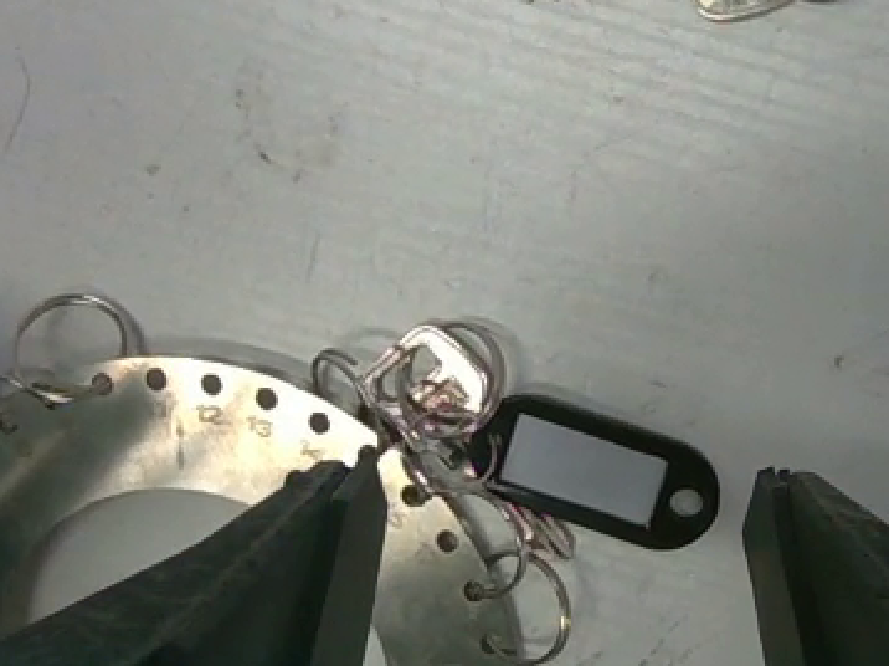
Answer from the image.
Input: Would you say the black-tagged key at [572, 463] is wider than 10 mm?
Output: yes
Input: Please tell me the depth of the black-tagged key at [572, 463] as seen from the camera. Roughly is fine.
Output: 207 mm
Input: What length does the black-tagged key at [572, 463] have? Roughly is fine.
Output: 47 mm
